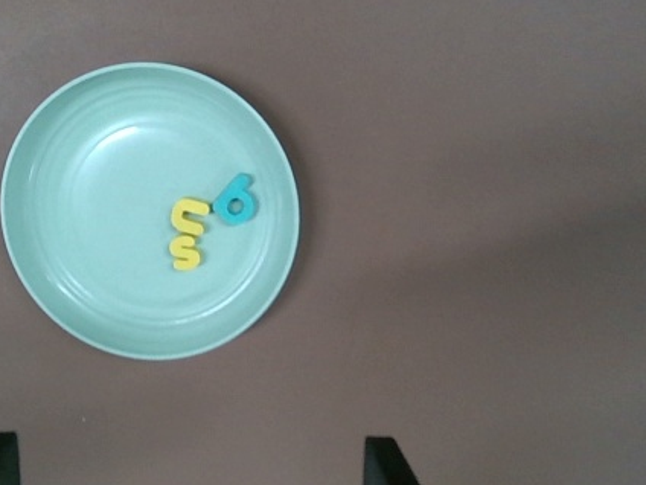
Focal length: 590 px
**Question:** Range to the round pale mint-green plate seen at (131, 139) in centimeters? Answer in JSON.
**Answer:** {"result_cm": 39.7}

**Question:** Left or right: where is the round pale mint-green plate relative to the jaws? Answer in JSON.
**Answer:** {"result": "left"}

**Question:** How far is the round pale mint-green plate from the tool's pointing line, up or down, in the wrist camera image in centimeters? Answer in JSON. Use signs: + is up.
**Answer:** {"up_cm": 9.6}

